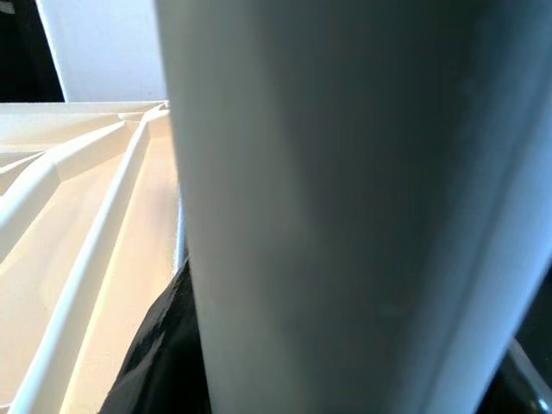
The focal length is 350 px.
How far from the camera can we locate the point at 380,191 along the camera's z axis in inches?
1.74

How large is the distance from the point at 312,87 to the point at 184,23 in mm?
18

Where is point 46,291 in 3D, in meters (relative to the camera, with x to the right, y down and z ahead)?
(-0.141, 0.056, 0.212)

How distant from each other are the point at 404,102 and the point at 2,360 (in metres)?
0.208

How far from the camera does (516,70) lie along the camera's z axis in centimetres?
3.8

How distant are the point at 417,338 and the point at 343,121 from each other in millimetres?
36

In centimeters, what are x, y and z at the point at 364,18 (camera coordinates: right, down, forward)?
(1.0, -2.0, 3.8)

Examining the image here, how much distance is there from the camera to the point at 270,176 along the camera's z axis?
0.046 metres

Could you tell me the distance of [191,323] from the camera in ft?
0.206

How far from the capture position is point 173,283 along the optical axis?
0.072 m

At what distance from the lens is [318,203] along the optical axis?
0.150 feet

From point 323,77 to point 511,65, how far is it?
2.1cm

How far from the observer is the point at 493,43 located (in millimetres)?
37

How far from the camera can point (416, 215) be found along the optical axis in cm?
4.5

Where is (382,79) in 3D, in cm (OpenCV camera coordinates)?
(1.2, -1.4, 4.0)

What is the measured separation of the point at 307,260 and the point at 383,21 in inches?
1.23

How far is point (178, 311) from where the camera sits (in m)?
0.064
